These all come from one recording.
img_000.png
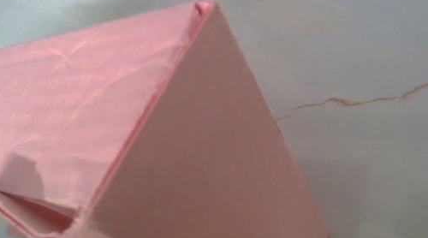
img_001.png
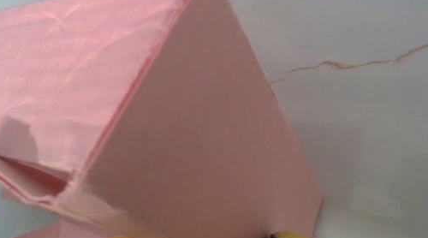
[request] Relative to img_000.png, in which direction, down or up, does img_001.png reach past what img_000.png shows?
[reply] down
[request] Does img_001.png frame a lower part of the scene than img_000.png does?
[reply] yes
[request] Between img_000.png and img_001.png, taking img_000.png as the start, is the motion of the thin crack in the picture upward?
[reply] yes
